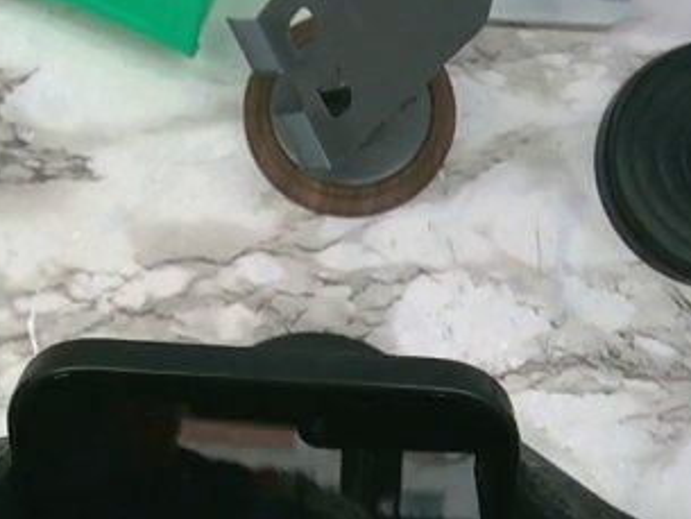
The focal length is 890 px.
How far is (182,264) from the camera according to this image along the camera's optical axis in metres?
0.39

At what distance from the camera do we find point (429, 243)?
398mm

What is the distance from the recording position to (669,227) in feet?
1.28

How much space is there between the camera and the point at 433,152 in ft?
1.31

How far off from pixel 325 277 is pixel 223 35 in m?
0.12

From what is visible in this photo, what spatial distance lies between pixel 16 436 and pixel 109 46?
31.8 centimetres

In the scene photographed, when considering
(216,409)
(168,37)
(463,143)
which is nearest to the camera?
(216,409)

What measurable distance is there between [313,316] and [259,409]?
26.9 cm

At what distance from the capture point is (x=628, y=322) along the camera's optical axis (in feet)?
1.30

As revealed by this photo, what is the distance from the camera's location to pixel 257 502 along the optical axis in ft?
0.41

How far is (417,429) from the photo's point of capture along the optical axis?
0.12m

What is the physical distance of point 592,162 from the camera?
410 millimetres

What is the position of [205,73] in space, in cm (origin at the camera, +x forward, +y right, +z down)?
(40.7, -6.4, -8.3)

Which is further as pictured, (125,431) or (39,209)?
(39,209)

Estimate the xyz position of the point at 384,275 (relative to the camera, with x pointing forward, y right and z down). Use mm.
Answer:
(393, 16, 7)

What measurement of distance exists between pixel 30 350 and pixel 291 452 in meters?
0.28

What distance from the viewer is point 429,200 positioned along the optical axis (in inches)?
15.81

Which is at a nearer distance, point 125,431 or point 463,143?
point 125,431

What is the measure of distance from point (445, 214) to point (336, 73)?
9.6 cm

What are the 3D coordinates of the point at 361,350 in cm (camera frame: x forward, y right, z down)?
(38.4, 0.7, 4.0)

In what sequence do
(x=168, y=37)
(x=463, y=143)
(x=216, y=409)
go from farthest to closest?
1. (x=463, y=143)
2. (x=168, y=37)
3. (x=216, y=409)

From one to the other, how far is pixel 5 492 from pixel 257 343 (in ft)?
0.87

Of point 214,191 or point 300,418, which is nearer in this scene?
point 300,418
